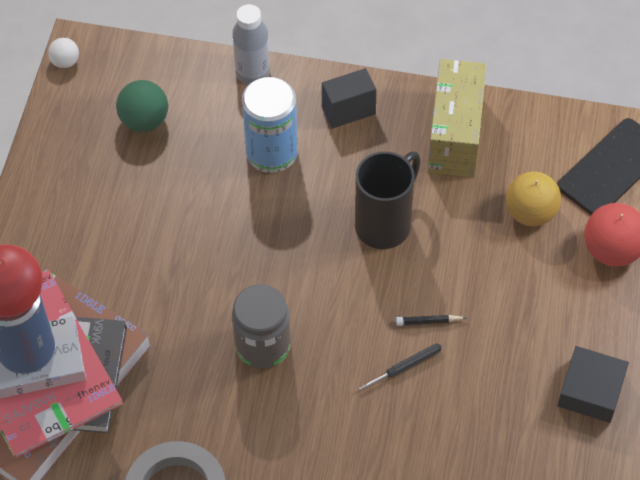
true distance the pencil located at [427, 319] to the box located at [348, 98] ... 1.0 feet
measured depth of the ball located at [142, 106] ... 6.9 feet
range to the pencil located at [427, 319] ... 6.6 feet
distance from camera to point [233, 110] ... 7.2 feet
